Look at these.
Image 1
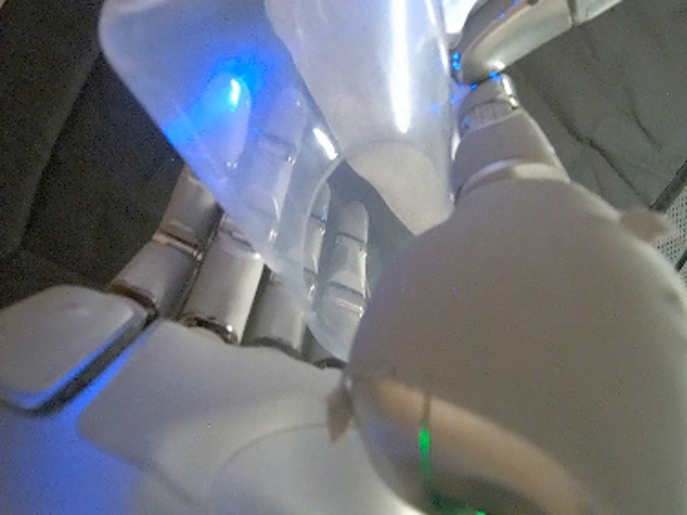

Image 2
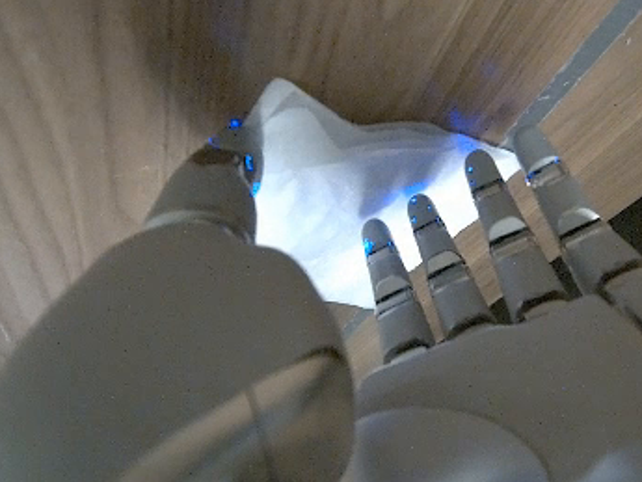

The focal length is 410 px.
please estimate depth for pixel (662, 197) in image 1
27.2 in
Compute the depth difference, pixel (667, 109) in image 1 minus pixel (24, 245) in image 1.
10.0 in
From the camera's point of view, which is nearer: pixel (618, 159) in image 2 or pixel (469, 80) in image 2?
pixel (469, 80) in image 2
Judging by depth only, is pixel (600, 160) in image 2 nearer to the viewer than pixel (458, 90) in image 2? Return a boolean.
false
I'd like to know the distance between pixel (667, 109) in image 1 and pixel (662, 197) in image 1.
5.0 in
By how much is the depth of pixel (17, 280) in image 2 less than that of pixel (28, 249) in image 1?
8.2 in
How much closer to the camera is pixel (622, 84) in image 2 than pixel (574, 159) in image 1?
17.5 in
